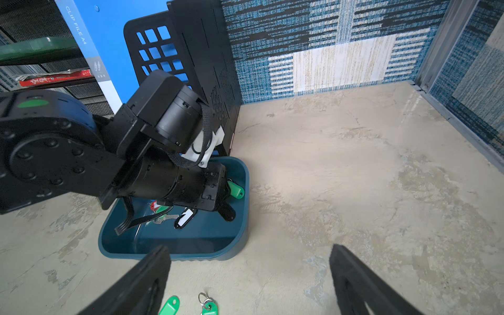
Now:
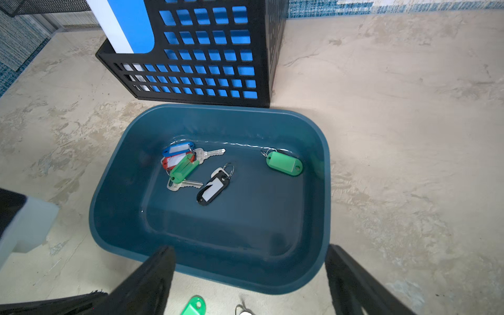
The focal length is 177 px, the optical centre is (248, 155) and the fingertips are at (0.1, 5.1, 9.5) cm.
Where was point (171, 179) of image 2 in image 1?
[156, 216]
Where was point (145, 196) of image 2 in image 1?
[137, 232]
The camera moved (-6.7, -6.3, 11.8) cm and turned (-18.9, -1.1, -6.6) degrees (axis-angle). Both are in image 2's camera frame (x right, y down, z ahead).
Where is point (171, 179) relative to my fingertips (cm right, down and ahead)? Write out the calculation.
Same point in image 1: (156, 216)
Lens distortion: small, but non-square pixels can throw off triangulation
Estimated depth ≈ 25.7 cm
Right of the camera ≈ -11.3 cm
Down from the camera ≈ 3.2 cm
From the fingertips = (right, down, depth) - fingertips = (-11.3, 3.2, 25.7) - (0.1, 5.1, 9.5) = (-11.4, -1.9, 16.2) cm
Between the fingers? no
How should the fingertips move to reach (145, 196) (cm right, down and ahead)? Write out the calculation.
Same point in image 1: (137, 232)
Lens distortion: small, but non-square pixels can throw off triangulation
Estimated depth ≈ 25.7 cm
Right of the camera ≈ -15.0 cm
Down from the camera ≈ 5.5 cm
From the fingertips = (right, down, depth) - fingertips = (-15.0, 5.5, 25.7) - (0.1, 5.1, 9.5) = (-15.1, 0.4, 16.2) cm
Between the fingers? no
